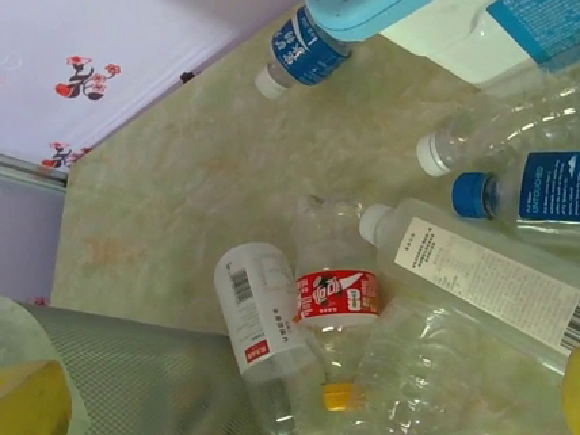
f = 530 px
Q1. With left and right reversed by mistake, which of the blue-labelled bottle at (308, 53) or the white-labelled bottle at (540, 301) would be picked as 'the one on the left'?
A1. the white-labelled bottle

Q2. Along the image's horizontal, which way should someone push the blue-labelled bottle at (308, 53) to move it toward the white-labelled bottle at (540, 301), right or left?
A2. right

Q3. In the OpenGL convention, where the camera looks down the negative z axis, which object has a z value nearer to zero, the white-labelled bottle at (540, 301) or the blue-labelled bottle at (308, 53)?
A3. the white-labelled bottle

